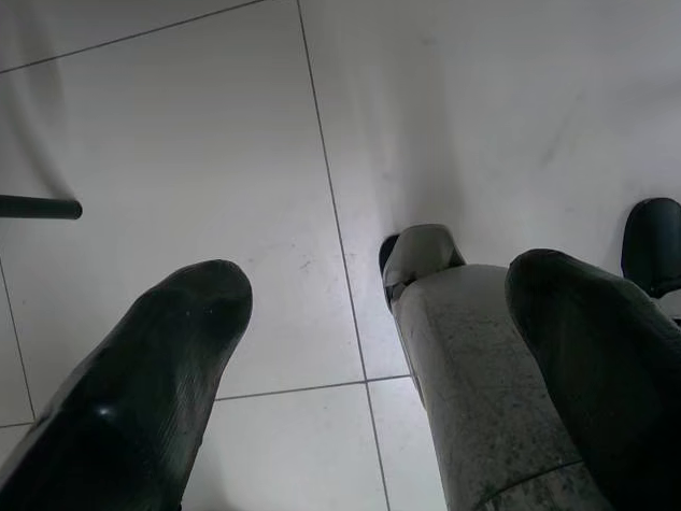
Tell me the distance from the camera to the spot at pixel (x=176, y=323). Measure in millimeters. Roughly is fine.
around 71 millimetres
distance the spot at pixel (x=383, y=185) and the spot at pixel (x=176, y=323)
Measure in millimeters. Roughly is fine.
around 530 millimetres
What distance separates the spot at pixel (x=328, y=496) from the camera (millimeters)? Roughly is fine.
around 653 millimetres
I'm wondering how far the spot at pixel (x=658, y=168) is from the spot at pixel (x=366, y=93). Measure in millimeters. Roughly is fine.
around 382 millimetres
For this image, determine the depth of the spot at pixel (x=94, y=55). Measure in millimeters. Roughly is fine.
around 617 millimetres
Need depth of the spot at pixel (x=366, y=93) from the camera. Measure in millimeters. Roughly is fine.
around 569 millimetres
